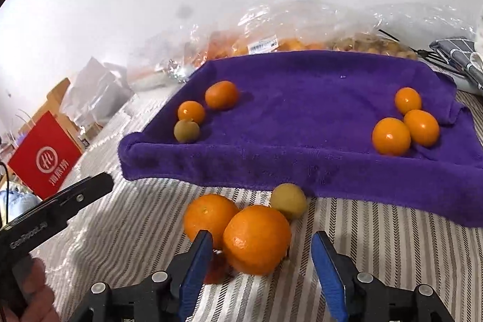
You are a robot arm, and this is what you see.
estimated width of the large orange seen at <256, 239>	3.6 cm
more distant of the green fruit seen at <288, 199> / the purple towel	the purple towel
